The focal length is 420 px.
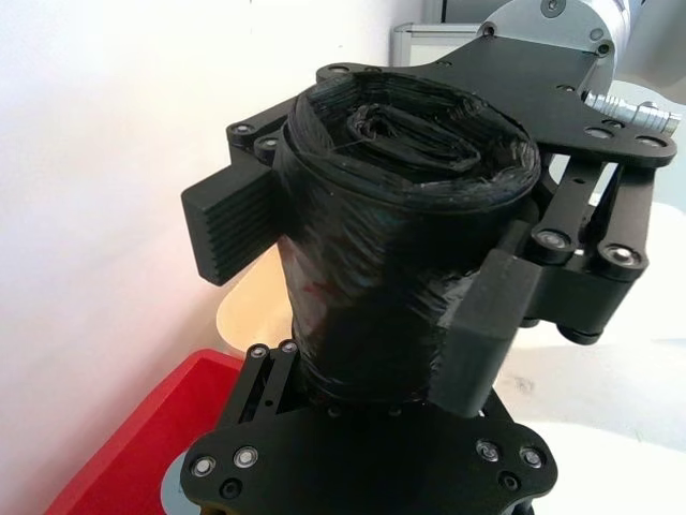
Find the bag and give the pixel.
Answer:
(397, 247)

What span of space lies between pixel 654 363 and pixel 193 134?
0.48 metres

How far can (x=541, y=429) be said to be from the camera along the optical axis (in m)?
0.36

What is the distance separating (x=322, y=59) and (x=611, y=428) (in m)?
0.51

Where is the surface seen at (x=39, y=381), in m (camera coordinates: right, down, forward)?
(-0.194, 0.078, 0.267)

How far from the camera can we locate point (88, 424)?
0.31 m

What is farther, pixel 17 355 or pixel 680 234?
pixel 680 234

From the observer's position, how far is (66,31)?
9.55 inches

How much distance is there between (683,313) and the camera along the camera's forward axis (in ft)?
1.50

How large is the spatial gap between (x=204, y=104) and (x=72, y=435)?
0.28m

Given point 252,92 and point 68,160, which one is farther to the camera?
point 252,92

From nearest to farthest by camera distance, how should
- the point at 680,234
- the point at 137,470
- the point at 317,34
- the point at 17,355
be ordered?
1. the point at 17,355
2. the point at 137,470
3. the point at 317,34
4. the point at 680,234

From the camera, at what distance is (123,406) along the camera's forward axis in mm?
341

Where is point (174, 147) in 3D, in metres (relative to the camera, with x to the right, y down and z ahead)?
(-0.136, -0.090, 0.341)

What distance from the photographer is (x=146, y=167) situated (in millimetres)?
318

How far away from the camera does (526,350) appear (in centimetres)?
42.4

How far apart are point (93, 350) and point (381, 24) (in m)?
0.65

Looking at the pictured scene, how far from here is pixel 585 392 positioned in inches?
15.13
